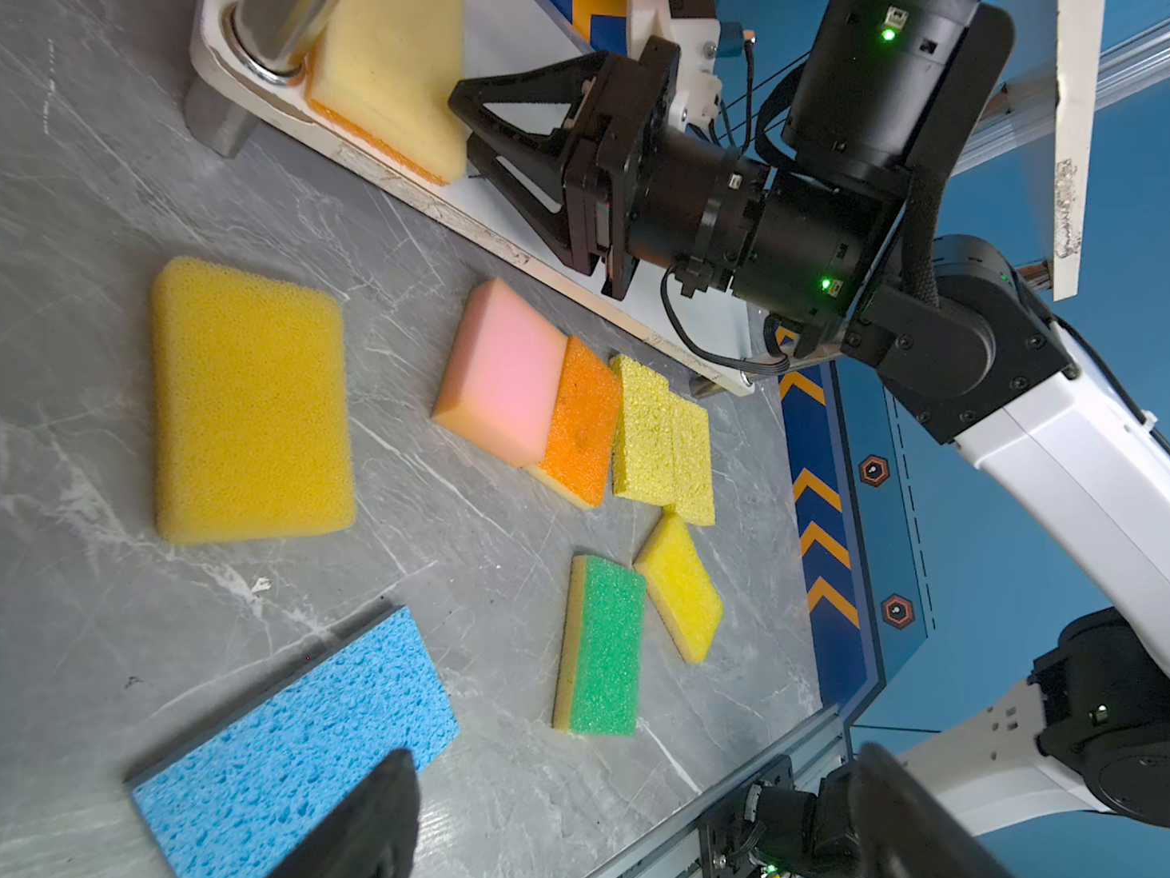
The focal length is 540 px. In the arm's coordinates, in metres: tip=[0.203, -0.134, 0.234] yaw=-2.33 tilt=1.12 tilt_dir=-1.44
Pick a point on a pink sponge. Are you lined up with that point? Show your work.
Pink sponge: at (494, 405)
Going straight down, the gripper lands at: (196, 711)
Offset right in the image ~ 0.112 m
Offset up in the image ~ 0.161 m
Image right, in the arm's axes = (cos(yaw), sin(yaw)) = (cos(-2.33), sin(-2.33)) = (-0.688, -0.725)
Image up, in the arm's axes = (-sin(yaw), cos(yaw)) = (0.725, -0.688)
Move = offset right * image right + offset up * image up = 0.112 * (-0.688, -0.725) + 0.161 * (0.725, -0.688) = (0.040, -0.192) m
Target = tip + move = (0.203, -0.134) + (0.040, -0.192) = (0.243, -0.326) m
Length of the move = sqrt(0.040**2 + (-0.192)**2) = 0.196 m
Lined up (within 0.02 m)? 0.196 >= 0.02, so no
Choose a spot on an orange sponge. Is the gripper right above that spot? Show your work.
Orange sponge: at (574, 468)
Going straight down, the gripper lands at: (196, 711)
Offset right in the image ~ 0.196 m
Offset up in the image ~ 0.145 m
Image right, in the arm's axes = (cos(yaw), sin(yaw)) = (cos(-2.33), sin(-2.33)) = (-0.688, -0.725)
Image up, in the arm's axes = (-sin(yaw), cos(yaw)) = (0.725, -0.688)
Move = offset right * image right + offset up * image up = 0.196 * (-0.688, -0.725) + 0.145 * (0.725, -0.688) = (-0.030, -0.242) m
Target = tip + move = (0.203, -0.134) + (-0.030, -0.242) = (0.173, -0.376) m
Length of the move = sqrt((-0.030)**2 + (-0.242)**2) = 0.244 m
Lined up (within 0.02 m)? 0.244 >= 0.02, so no
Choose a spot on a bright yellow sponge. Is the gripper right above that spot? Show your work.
Bright yellow sponge: at (643, 434)
Going straight down, the gripper lands at: (196, 711)
Offset right in the image ~ 0.287 m
Offset up in the image ~ 0.198 m
Image right, in the arm's axes = (cos(yaw), sin(yaw)) = (cos(-2.33), sin(-2.33)) = (-0.688, -0.725)
Image up, in the arm's axes = (-sin(yaw), cos(yaw)) = (0.725, -0.688)
Move = offset right * image right + offset up * image up = 0.287 * (-0.688, -0.725) + 0.198 * (0.725, -0.688) = (-0.054, -0.344) m
Target = tip + move = (0.203, -0.134) + (-0.054, -0.344) = (0.149, -0.478) m
Length of the move = sqrt((-0.054)**2 + (-0.344)**2) = 0.348 m
Lined up (within 0.02 m)? 0.348 >= 0.02, so no
